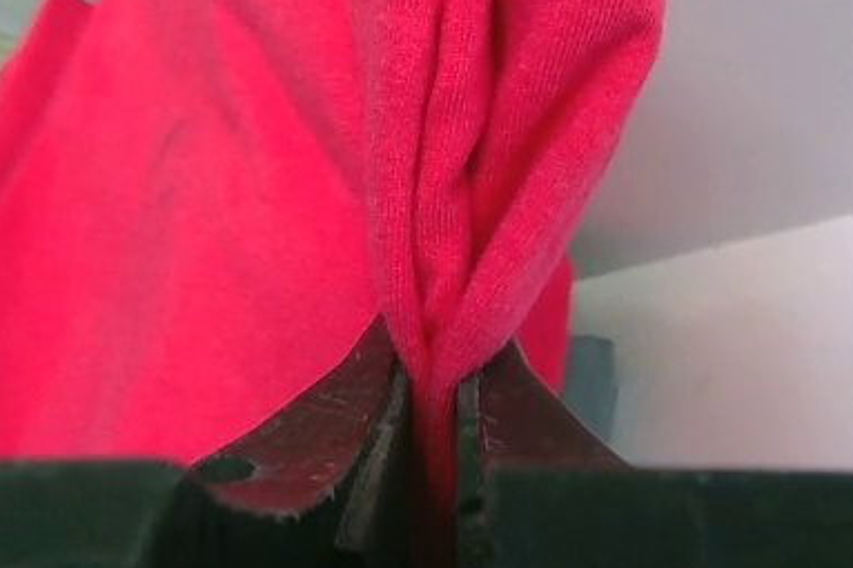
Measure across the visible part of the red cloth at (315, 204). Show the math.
Real span ≈ 22.8 cm
Endpoints: (7, 64), (564, 318)
Apparent span = √((564 − 7)² + (318 − 64)²) = 612 px
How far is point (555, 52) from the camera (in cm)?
11.0
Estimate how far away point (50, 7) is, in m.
0.291
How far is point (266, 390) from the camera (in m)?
0.207
